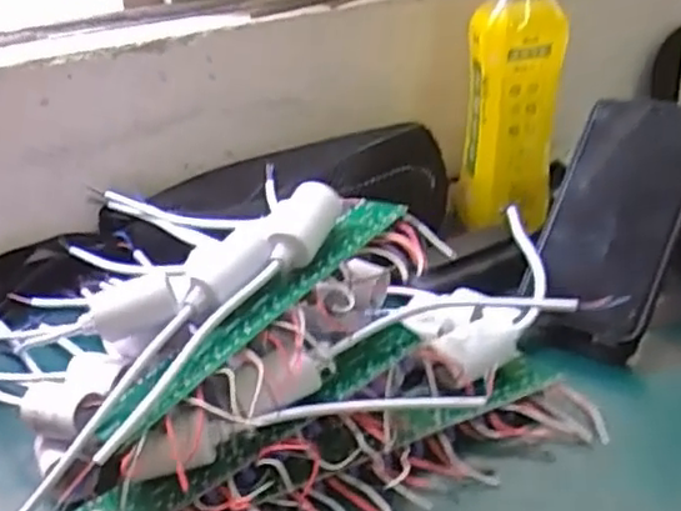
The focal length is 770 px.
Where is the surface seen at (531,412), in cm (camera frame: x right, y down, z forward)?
(10.2, 8.6, 45.3)

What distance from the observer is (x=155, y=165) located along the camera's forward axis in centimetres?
59.6

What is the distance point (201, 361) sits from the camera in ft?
1.26

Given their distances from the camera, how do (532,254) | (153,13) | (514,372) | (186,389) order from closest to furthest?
(186,389)
(514,372)
(532,254)
(153,13)

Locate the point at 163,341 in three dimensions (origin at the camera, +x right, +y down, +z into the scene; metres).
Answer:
(-0.095, 0.046, 0.402)

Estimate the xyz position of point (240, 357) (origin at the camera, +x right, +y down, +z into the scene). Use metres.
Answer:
(-0.051, 0.051, 0.385)

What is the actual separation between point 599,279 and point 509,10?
205mm

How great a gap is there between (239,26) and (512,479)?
37.6 cm

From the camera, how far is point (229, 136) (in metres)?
0.62

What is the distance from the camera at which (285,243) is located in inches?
16.20

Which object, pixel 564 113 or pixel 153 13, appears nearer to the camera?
pixel 153 13

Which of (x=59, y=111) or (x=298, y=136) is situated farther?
(x=298, y=136)

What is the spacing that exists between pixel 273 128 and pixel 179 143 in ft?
0.26

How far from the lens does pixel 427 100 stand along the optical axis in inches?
25.54

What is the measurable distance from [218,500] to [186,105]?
329 millimetres

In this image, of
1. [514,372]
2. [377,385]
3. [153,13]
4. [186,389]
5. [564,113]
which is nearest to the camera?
[186,389]

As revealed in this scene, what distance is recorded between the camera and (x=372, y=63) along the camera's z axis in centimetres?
64.0

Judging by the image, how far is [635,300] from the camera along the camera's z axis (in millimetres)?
496

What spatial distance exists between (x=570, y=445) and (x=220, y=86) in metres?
0.36

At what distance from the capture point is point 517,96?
587 millimetres

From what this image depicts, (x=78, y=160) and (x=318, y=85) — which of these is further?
(x=318, y=85)

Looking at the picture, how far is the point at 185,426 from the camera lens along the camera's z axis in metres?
0.38

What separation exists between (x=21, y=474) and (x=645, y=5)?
636 mm
